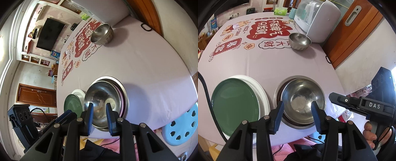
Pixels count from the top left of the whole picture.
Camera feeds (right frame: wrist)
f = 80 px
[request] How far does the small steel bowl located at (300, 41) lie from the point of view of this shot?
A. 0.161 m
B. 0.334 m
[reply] B
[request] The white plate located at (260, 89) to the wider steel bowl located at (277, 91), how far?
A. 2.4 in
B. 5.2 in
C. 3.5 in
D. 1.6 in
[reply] A
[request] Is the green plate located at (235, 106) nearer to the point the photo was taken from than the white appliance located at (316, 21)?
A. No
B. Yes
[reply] B
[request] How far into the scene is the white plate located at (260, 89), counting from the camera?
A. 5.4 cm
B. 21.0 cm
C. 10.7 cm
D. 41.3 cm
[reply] B
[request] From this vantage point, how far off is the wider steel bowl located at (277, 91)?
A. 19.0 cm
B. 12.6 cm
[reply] A
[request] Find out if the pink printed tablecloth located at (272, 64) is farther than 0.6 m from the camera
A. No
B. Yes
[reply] A
